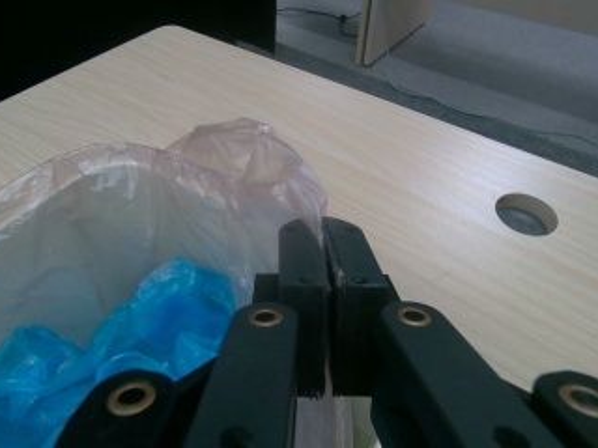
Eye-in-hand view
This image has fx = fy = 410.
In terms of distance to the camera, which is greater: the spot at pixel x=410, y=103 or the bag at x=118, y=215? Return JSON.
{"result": "spot at pixel x=410, y=103"}
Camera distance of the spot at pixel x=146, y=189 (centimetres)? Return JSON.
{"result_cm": 17.8}
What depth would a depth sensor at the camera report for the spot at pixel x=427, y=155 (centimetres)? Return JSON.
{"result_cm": 40.5}
